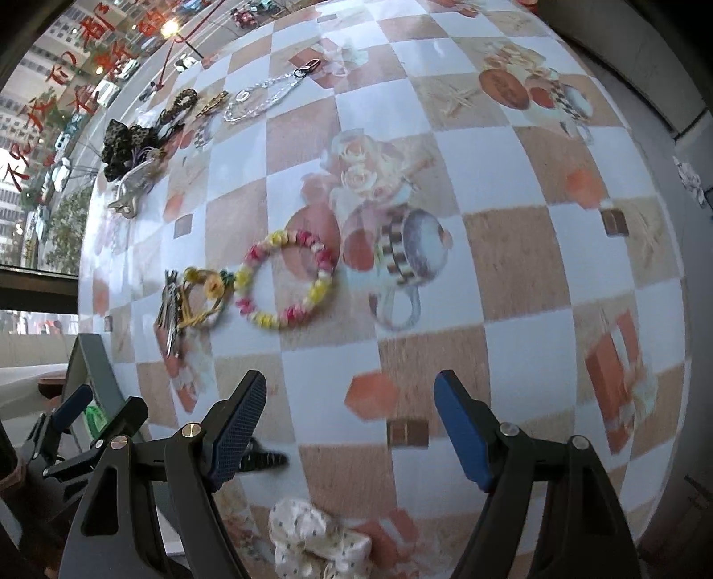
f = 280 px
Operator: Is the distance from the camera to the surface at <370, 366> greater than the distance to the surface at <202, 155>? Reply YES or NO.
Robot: NO.
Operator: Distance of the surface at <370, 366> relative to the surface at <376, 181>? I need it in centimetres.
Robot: 11.8 cm.
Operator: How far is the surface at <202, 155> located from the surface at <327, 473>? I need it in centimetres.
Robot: 30.1 cm.
